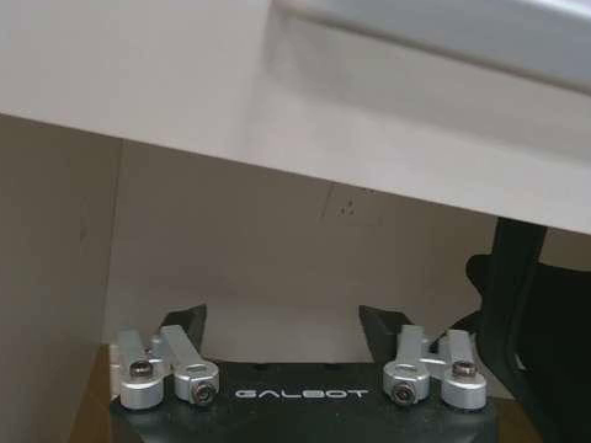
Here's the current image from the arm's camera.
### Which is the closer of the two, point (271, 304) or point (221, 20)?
point (221, 20)

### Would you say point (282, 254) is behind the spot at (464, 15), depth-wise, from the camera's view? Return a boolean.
true

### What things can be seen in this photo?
The photo shows a black and silver robot gripper, a large white panel, pale walls with a socket, and a black object on the right that looks like part of a chair.

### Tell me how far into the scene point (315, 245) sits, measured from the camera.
roughly 0.768 metres

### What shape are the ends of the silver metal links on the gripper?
The ends of the silver links are rounded, like short cylinders.

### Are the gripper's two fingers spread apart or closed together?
spread apart

